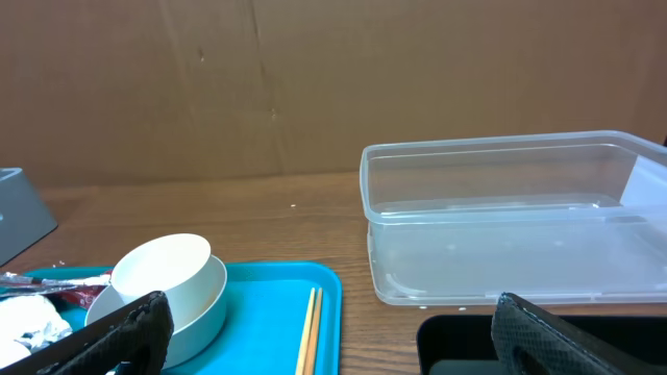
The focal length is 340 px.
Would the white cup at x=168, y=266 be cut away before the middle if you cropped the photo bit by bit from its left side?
yes
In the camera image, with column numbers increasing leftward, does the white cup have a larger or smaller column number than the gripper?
larger
